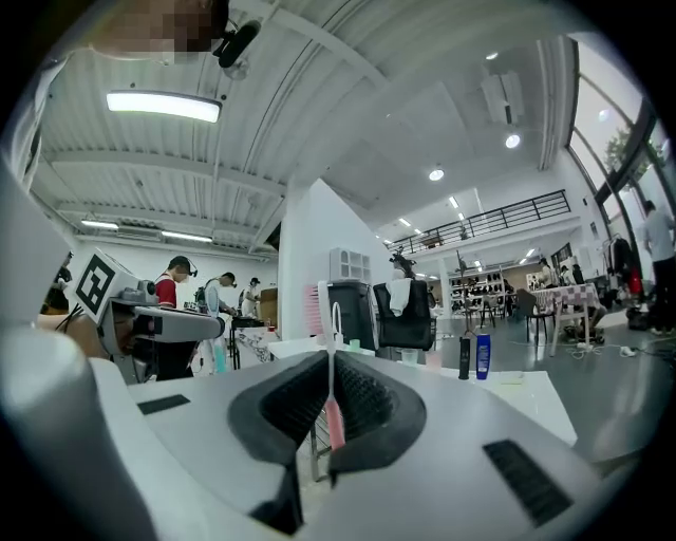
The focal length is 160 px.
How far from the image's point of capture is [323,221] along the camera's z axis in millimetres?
3005

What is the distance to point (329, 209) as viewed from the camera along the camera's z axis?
10.440 feet

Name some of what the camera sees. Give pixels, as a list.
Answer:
- pink toothbrush (333, 418)

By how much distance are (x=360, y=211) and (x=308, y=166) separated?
5189 millimetres

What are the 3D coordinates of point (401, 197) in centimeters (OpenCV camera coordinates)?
(253.2, -290.1, 563.0)

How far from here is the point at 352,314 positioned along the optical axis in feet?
4.720

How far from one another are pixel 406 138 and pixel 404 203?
2595mm

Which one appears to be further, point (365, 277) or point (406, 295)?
point (365, 277)

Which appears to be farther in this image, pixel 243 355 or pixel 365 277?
pixel 365 277

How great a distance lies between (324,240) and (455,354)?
279.3 cm

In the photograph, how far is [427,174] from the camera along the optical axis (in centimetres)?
456.6

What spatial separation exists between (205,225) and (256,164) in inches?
74.93

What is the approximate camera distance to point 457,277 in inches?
173.72

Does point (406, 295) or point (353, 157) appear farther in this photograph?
point (353, 157)

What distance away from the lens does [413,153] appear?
12.881 feet

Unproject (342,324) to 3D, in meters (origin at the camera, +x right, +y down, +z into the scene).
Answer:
(0.056, 0.501, 1.454)

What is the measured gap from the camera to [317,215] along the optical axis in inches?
115.18

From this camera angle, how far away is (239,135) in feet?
4.012
